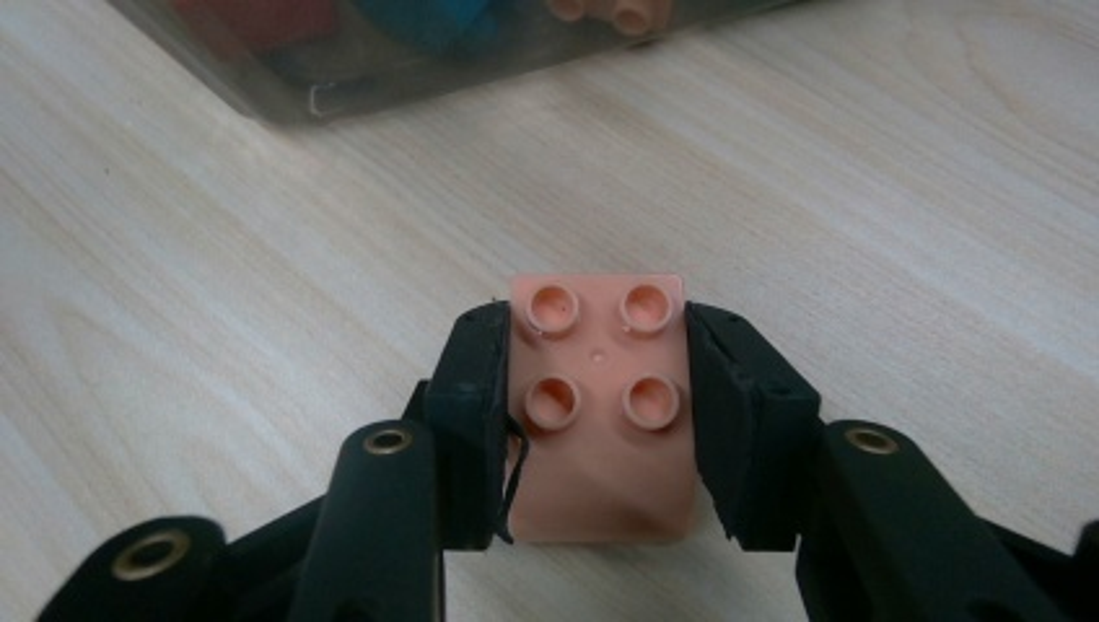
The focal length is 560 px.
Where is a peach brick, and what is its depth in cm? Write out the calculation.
Pixel: (597, 400)
Endpoints: (603, 276), (603, 542)
Size in pixels = 542 - 276 = 266 px
Actual size ≈ 4.3 cm
Distance = focal length · actual size / size in pixels = 560 · 4.3 / 266 = 9.1 cm
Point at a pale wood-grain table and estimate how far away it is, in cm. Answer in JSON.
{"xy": [195, 296], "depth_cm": 13.2}
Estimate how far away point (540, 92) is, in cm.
14.3
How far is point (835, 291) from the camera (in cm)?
12.1
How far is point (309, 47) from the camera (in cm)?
11.7
